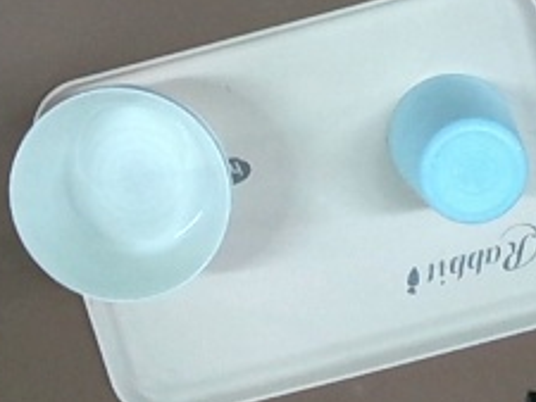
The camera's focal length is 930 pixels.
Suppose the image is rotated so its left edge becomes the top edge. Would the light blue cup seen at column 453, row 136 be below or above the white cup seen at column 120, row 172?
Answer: below
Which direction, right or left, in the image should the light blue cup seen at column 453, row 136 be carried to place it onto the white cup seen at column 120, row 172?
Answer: left
